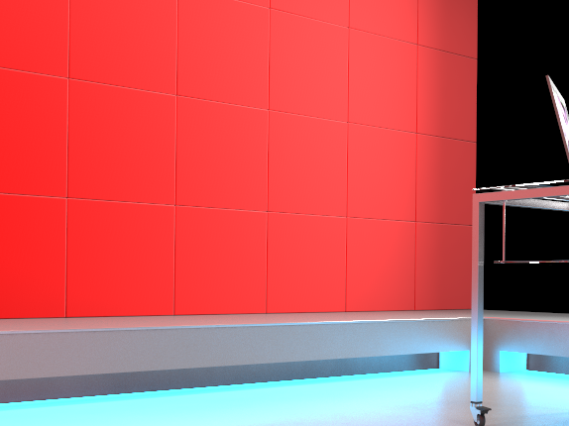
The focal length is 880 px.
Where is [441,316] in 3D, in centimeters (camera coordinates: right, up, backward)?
(75, -49, -413)

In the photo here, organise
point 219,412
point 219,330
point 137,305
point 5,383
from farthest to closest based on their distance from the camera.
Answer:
1. point 137,305
2. point 219,330
3. point 5,383
4. point 219,412

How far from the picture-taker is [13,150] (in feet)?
12.0

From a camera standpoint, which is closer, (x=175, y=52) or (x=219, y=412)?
(x=219, y=412)

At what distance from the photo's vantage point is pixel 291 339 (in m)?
3.41

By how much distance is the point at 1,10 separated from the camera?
367cm

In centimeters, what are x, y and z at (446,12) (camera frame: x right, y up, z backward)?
(94, 116, -513)

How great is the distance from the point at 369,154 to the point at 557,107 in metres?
2.40

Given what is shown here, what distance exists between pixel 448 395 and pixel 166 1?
2182mm

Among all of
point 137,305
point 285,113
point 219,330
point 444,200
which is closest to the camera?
point 219,330

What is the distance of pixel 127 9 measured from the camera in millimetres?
3980

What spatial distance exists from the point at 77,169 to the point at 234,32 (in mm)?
1047

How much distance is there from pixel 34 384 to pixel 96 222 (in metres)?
0.97

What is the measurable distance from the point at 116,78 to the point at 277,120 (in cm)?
84

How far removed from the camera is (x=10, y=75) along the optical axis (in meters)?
3.67

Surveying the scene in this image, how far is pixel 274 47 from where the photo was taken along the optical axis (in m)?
4.42

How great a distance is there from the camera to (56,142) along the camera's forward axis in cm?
376

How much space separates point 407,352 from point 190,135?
1.40 m

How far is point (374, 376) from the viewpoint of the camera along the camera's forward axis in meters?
3.76

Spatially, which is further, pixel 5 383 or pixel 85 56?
pixel 85 56

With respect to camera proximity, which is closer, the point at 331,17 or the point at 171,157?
the point at 171,157

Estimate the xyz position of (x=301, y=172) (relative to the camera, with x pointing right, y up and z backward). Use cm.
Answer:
(9, 20, -447)

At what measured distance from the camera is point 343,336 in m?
3.56
